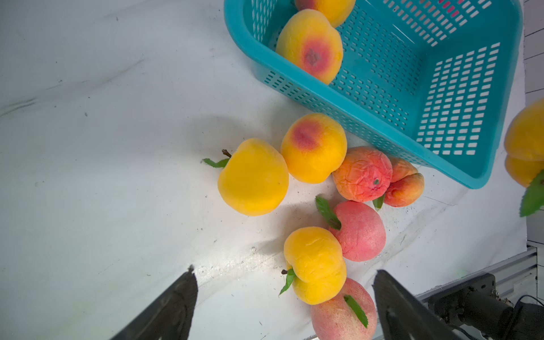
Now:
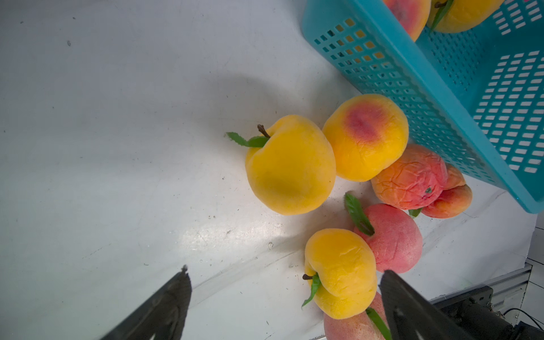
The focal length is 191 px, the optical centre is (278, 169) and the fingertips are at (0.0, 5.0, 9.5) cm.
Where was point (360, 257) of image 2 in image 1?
[323, 246]
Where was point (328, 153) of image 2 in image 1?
[275, 162]
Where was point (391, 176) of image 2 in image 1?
[344, 174]
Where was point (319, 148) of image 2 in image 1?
[265, 160]
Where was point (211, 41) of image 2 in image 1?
[186, 95]
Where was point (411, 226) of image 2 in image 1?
[370, 215]
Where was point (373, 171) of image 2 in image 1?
[320, 172]
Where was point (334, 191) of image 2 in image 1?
[305, 196]
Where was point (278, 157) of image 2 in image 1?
[234, 170]
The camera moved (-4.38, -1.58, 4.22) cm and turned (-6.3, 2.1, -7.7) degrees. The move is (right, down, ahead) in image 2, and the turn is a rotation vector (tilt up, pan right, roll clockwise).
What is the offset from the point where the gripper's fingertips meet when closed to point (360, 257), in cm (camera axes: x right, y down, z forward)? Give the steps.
Same point in image 1: (323, 246)
Lens distortion: small
With the camera's turn undone = (323, 246) rotated by (6.3, -2.1, 7.7) degrees = (305, 227)
Disparity in x = 305 - 360 = -55 px
Pixels from centre = 305 - 278 = 27 px
Depth = (focal length * move right - pixels from centre * move ahead) / disparity = (191 * (-4.38) - 27 * 4.22) / (-55) = (-836.58 - 113.94) / (-55) = -950.52 / (-55) = 17.3 cm
Right of the camera: about 7.4 cm
Down from the camera: about 7.5 cm
Offset = (right, down, depth) - fingertips = (7.4, 7.5, 17.3) - (0.0, 5.0, 9.5) = (7.4, 2.5, 7.8) cm
Is that point where the fingertips would close? no
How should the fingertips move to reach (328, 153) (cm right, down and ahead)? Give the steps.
Same point in image 1: (275, 162)
Lens distortion: small
With the camera's turn undone = (275, 162) rotated by (6.3, -2.1, 7.7) degrees = (270, 140)
Disparity in x = 270 - 328 = -58 px
Pixels from centre = 270 - 278 = -8 px
Depth = (focal length * move right - pixels from centre * move ahead) / disparity = (191 * (-4.38) - (-8) * 4.22) / (-58) = (-836.58 - (-33.76)) / (-58) = -802.82 / (-58) = 13.8 cm
Right of the camera = (x - centre x) * depth / focal length = (328 - 278) * 13.8 / 191 = 3.6 cm
Down from the camera = (y - centre y) * depth / focal length = (153 - 169) * 13.8 / 191 = -1.2 cm
Offset = (right, down, depth) - fingertips = (3.6, -1.2, 13.8) - (0.0, 5.0, 9.5) = (3.6, -6.2, 4.3) cm
Is that point where the fingertips would close? no
